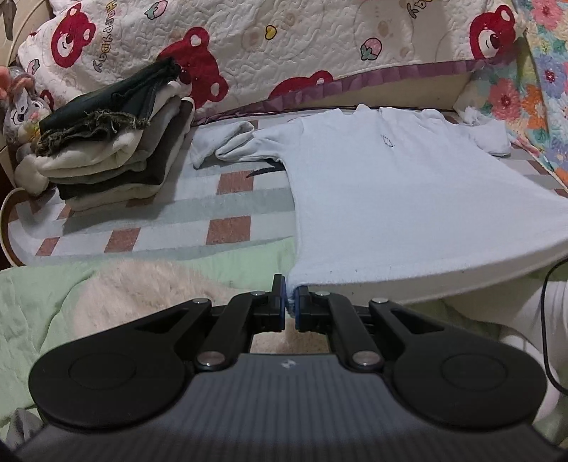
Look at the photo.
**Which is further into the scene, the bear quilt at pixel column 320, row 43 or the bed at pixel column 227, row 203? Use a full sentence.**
Of the pair the bear quilt at pixel column 320, row 43 and the bed at pixel column 227, row 203, the one farther out is the bear quilt.

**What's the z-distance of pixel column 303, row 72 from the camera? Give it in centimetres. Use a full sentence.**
The distance between the camera and pixel column 303, row 72 comes out to 66.3 cm.

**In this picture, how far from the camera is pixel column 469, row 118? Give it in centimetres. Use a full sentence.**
Along the camera's viewing axis, pixel column 469, row 118 is 65.1 cm out.

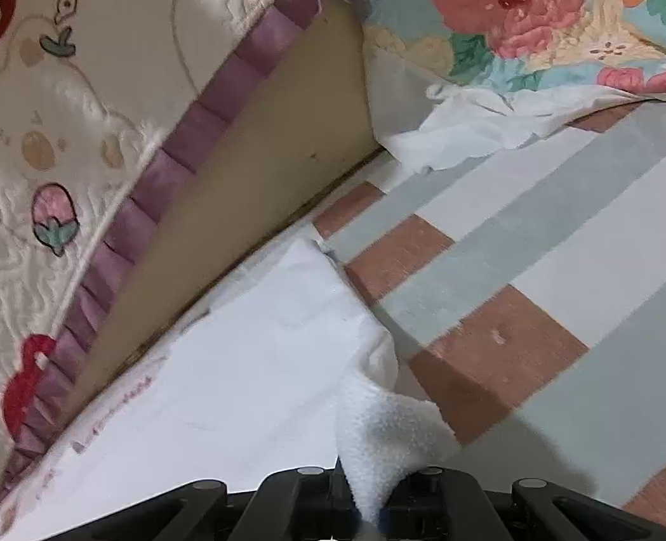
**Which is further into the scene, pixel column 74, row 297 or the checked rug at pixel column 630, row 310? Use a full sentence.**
Of the pair pixel column 74, row 297 and the checked rug at pixel column 630, row 310, the one farther out is pixel column 74, row 297.

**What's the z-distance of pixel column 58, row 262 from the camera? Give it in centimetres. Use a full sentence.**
The distance between the camera and pixel column 58, row 262 comes out to 47.0 cm.

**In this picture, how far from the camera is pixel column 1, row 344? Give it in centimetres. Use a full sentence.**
Along the camera's viewing axis, pixel column 1, row 344 is 48.2 cm out.

